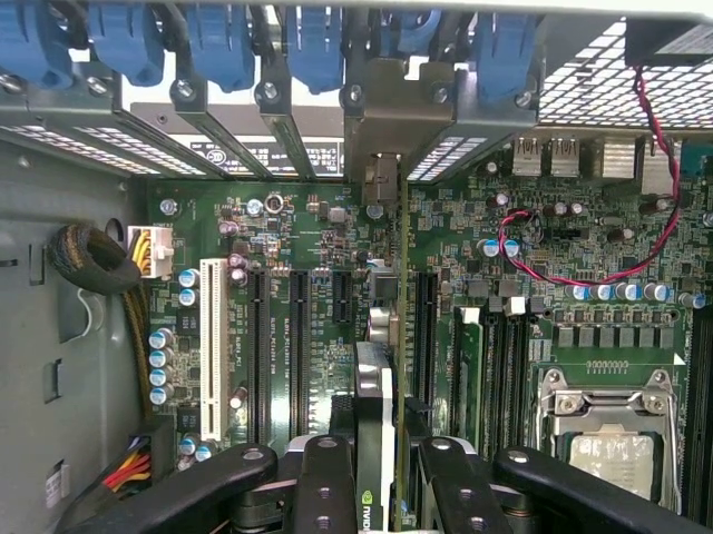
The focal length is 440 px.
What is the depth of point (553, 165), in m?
0.200
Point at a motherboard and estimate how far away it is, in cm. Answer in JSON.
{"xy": [570, 372], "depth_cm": 22.1}
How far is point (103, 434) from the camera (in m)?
0.188
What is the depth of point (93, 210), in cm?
17.8
